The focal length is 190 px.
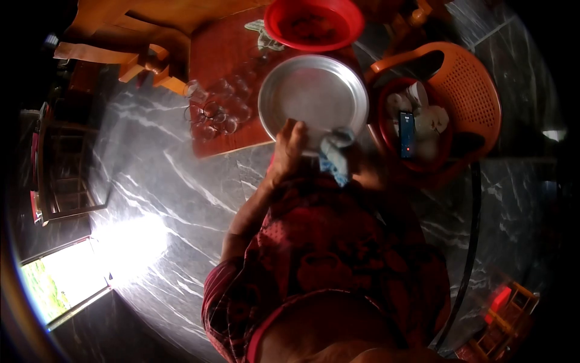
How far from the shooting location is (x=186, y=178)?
3.528ft

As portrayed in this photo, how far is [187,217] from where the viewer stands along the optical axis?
1068 millimetres

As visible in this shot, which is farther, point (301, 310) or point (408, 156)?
point (408, 156)

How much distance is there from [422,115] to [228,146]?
661 mm

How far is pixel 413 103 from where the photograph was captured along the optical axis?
502mm

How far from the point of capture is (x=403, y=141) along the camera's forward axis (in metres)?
0.510

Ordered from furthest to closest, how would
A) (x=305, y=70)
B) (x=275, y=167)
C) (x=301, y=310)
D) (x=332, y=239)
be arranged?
(x=305, y=70) → (x=275, y=167) → (x=332, y=239) → (x=301, y=310)

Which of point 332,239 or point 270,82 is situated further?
point 270,82

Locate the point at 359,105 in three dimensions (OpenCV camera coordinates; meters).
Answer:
(0.201, -0.220, 0.474)

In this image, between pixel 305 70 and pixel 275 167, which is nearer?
pixel 275 167

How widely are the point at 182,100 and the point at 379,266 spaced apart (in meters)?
1.362

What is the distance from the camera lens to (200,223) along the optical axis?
3.481ft

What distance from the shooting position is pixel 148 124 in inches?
44.15

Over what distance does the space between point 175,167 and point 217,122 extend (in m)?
0.776

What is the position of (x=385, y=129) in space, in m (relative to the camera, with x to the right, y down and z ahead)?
(0.320, -0.176, 0.544)

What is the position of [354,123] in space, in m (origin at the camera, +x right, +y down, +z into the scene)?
(0.179, -0.161, 0.474)

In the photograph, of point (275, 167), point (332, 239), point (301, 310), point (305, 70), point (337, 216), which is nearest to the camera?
point (301, 310)

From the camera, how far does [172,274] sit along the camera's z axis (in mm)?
1155

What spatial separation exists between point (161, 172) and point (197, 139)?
82.5 centimetres

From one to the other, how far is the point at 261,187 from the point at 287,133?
0.392 ft

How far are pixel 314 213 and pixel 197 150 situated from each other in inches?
17.18

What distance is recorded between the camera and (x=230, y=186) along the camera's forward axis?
1.031 meters

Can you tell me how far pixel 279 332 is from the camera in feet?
0.500
